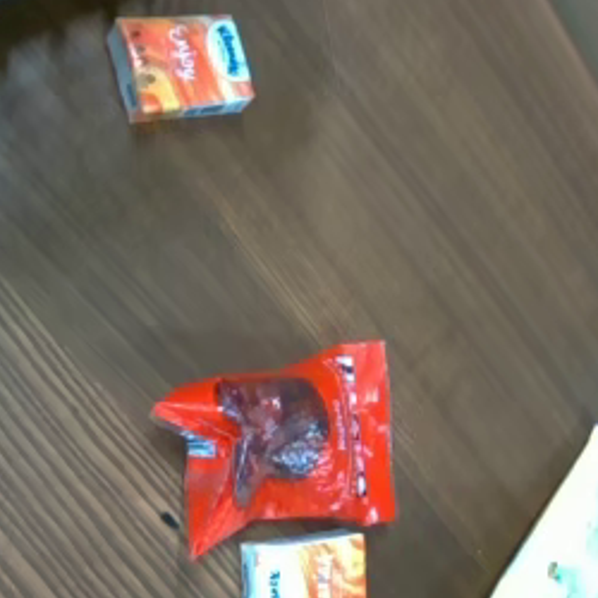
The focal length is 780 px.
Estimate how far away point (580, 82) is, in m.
0.656
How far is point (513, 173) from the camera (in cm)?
60.4
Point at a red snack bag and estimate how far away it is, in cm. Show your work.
Position in the image: (288, 429)
Edge pixels: (267, 373), (293, 516)
Apparent size = sqrt((293 - 267)**2 + (516 - 373)**2) = 145 px
Real size ~ 8.4 cm
Distance from the camera = focal length * real size / apparent size = 780 * 8.4 / 145 = 45.2 cm
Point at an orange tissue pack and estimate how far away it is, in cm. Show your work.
Position in the image: (178, 53)
Edge pixels: (115, 71), (244, 59)
Apparent size = sqrt((244 - 115)**2 + (71 - 59)**2) = 130 px
Real size ~ 7.5 cm
Distance from the camera = focal length * real size / apparent size = 780 * 7.5 / 130 = 45.0 cm
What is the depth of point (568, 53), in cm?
65.3
